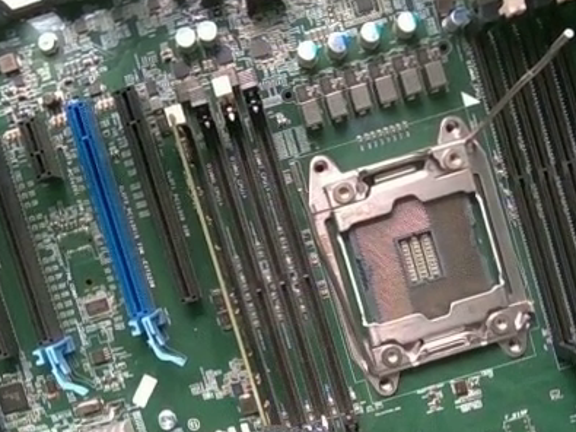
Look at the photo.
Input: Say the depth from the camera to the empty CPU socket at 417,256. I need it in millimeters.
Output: About 236 millimeters
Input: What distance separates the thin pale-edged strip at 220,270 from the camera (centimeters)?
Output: About 21.8 centimeters
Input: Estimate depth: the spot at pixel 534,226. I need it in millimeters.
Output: About 238 millimeters
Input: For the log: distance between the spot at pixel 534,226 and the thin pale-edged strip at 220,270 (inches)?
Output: About 5.1 inches
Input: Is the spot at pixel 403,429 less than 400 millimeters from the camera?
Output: Yep
